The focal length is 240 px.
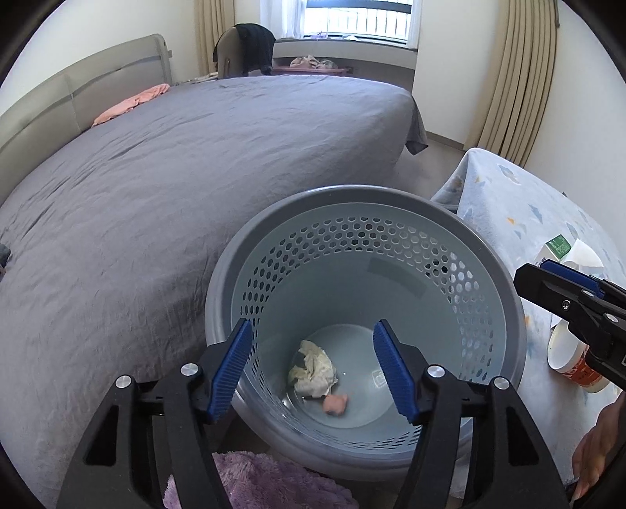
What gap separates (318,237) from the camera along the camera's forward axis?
276 millimetres

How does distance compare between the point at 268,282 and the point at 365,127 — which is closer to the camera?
the point at 268,282

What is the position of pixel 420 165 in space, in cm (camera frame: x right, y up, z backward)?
(67.5, 61.2, -132.4)

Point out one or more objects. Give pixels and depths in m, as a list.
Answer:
- crumpled paper ball (313,374): 0.329 m
- grey perforated basket (352,196): 0.252 m

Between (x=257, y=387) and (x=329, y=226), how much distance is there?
19.0 cm

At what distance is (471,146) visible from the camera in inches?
56.13

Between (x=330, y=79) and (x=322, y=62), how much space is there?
1339 millimetres

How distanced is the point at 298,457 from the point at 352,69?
9.025ft

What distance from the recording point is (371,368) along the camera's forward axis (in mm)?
366

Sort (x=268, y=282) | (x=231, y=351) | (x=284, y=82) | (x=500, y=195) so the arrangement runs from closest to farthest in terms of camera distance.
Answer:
(x=231, y=351)
(x=268, y=282)
(x=500, y=195)
(x=284, y=82)

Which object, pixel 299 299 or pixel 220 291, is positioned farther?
pixel 299 299

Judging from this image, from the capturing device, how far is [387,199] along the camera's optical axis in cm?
25.1

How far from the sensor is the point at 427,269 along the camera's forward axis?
0.902ft

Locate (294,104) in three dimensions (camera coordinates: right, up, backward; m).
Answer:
(-0.046, 0.364, -0.467)

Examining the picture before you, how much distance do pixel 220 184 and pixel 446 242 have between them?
0.852 ft

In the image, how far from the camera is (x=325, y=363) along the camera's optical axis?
0.340m

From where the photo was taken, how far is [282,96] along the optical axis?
0.543 metres

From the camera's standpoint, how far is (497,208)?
10.86 inches
